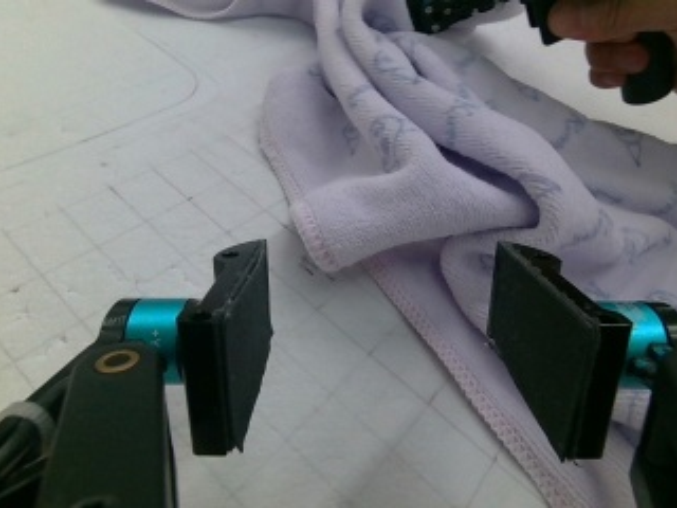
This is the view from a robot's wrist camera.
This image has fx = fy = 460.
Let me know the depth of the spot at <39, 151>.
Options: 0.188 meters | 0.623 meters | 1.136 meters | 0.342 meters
0.188 meters
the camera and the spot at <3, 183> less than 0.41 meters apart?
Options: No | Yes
Yes
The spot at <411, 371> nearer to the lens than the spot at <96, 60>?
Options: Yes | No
Yes
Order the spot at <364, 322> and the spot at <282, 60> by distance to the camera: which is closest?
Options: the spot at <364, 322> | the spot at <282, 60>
the spot at <364, 322>
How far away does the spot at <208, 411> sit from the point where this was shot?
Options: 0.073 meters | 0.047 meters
0.073 meters
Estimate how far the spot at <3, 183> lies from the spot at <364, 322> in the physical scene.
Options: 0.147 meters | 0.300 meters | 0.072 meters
0.147 meters
